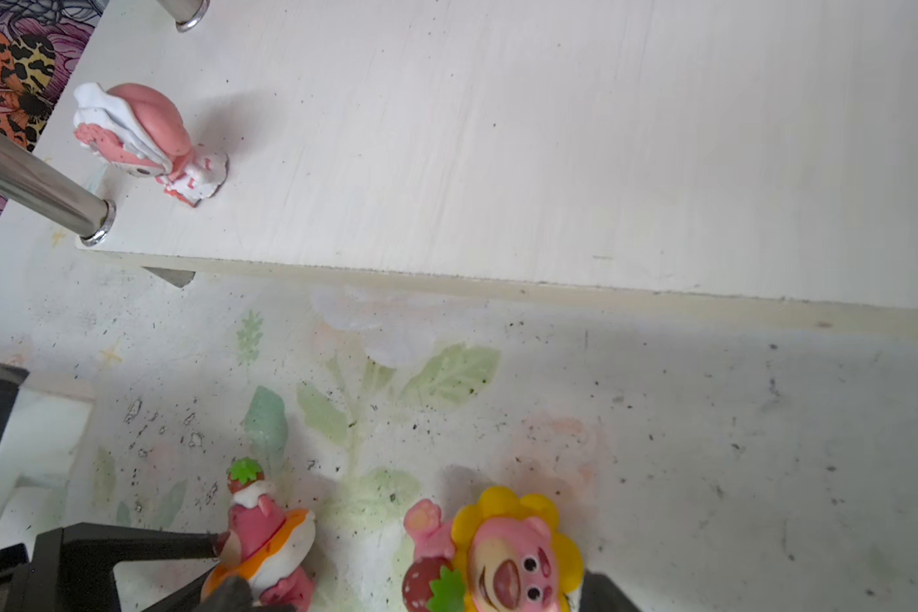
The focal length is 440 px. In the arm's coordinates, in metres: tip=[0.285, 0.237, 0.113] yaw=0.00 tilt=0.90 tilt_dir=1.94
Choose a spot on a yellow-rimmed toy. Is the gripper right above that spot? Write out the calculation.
Yellow-rimmed toy: at (510, 580)
Where the gripper would land: (492, 569)
Gap right in the picture: about 0.006 m
Gap up in the picture: about -0.004 m
Picture right, in the arm's axes = (cos(yaw), sin(yaw)) = (cos(0.00), sin(0.00)) = (1.000, 0.000)
Picture up, in the arm's axes = (-sin(yaw), cos(yaw)) = (0.000, 1.000)
Move = gap right * picture right + gap up * picture up = 0.006 * (1.000, 0.000) + (-0.004) * (0.000, 1.000) = (0.006, -0.004) m
Target = tip + move = (0.285, 0.237) + (0.006, -0.004) = (0.291, 0.233) m
Length of the move = sqrt(0.006^2 + (-0.004)^2) = 0.007 m
Lined up (within 0.02 m)? 0.007 < 0.02, so yes
